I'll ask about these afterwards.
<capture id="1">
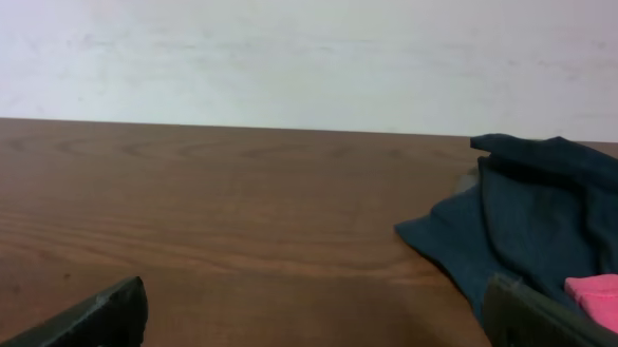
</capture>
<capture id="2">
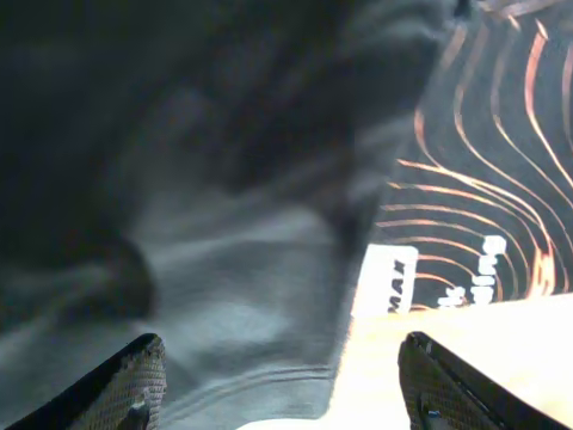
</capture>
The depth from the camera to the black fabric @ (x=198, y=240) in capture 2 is 4 inches.
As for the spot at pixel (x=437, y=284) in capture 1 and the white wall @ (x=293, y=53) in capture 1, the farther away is the white wall @ (x=293, y=53) in capture 1.
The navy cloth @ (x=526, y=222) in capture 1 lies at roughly 13 inches from the camera.
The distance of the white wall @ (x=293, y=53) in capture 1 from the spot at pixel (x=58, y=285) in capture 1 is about 17 inches.
